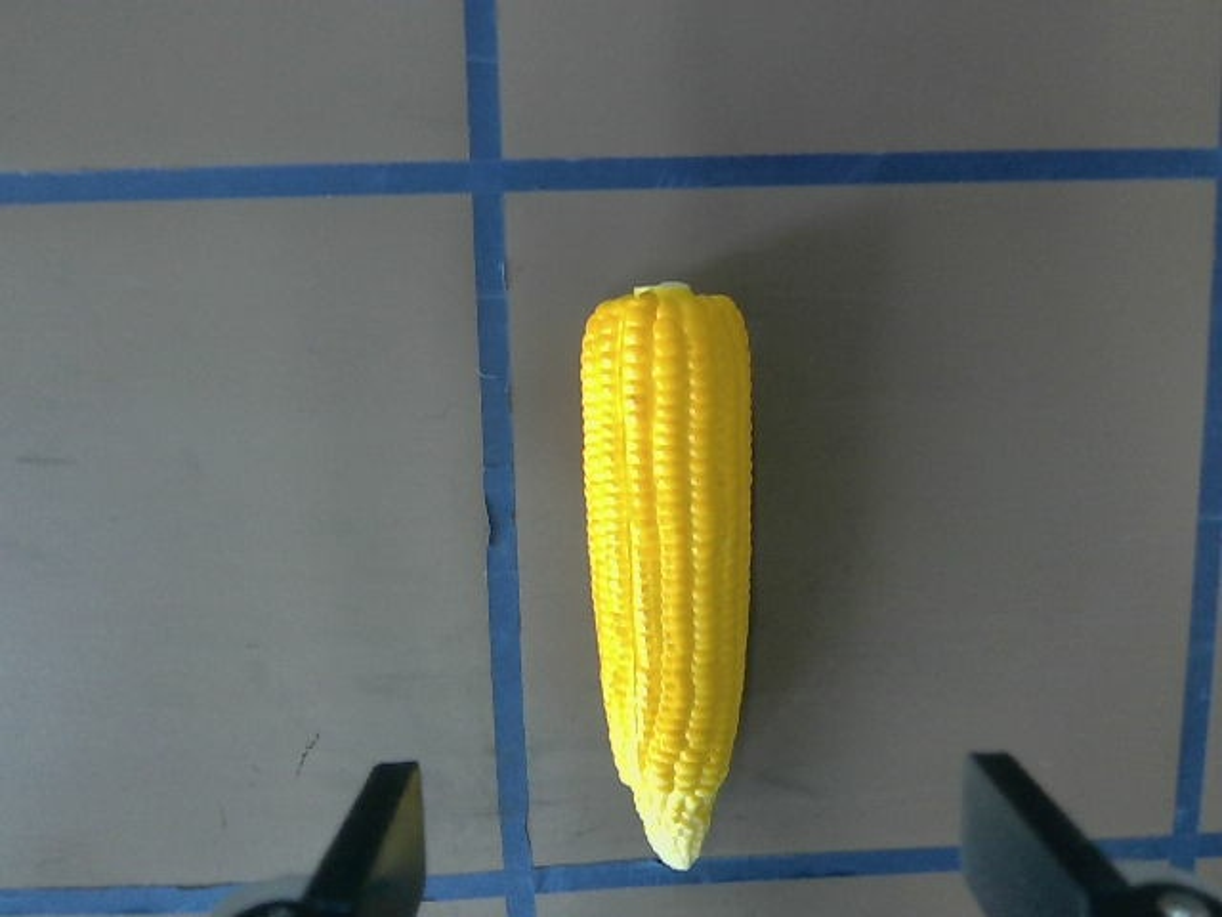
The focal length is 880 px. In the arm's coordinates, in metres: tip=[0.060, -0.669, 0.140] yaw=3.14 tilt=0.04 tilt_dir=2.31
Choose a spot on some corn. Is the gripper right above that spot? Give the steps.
Corn: at (669, 575)
Where the gripper would land: (649, 613)
Error right in the picture ≈ 0.006 m
Error up in the picture ≈ 0.011 m
Picture right, in the arm's axes = (cos(yaw), sin(yaw)) = (cos(3.14), sin(3.14)) = (-1.000, 0.002)
Picture up, in the arm's axes = (-sin(yaw), cos(yaw)) = (-0.002, -1.000)
Move = error right × picture right + error up × picture up = 0.006 × (-1.000, 0.002) + 0.011 × (-0.002, -1.000) = (-0.006, -0.011) m
Target = tip + move = (0.060, -0.669) + (-0.006, -0.011) = (0.054, -0.680) m
Length of the move = √((-0.006)² + (-0.011)²) = 0.013 m
Lined up (within 0.02 m)? 0.013 < 0.02, so yes
